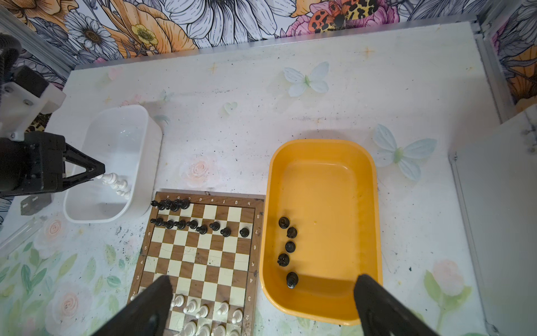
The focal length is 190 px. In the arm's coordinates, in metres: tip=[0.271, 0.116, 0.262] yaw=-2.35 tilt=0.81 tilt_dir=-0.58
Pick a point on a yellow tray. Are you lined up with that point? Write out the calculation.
Yellow tray: at (375, 203)
Spot straight below the gripper: (290, 255)
Offset right in the image ≈ 0.127 m
Offset up in the image ≈ 0.068 m
Image right, in the arm's axes = (cos(yaw), sin(yaw)) = (cos(-2.35), sin(-2.35)) = (-0.703, -0.711)
Image up, in the arm's axes = (-sin(yaw), cos(yaw)) = (0.711, -0.703)
Move = offset right · image right + offset up · image up = 0.127 · (-0.703, -0.711) + 0.068 · (0.711, -0.703) = (-0.041, -0.138) m
Target = tip + move = (0.271, 0.116) + (-0.041, -0.138) = (0.230, -0.022) m
Length of the move = √((-0.041)² + (-0.138)²) = 0.144 m
Lined up (within 0.02 m)? 0.144 ≥ 0.02, so no
